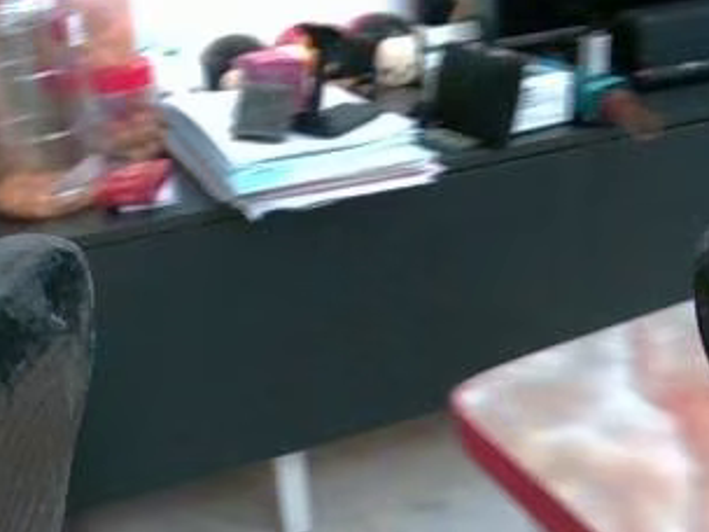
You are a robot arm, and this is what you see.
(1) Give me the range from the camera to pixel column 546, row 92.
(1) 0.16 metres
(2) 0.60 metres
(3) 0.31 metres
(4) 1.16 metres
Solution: (4) 1.16 metres
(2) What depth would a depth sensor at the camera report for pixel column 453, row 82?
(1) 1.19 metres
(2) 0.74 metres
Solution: (1) 1.19 metres
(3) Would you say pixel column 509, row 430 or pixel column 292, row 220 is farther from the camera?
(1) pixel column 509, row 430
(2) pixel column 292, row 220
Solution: (2) pixel column 292, row 220
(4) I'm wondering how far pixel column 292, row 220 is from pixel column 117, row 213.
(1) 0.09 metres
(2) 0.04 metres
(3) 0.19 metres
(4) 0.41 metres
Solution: (3) 0.19 metres
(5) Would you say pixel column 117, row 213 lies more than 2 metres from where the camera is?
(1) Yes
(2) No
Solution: (2) No
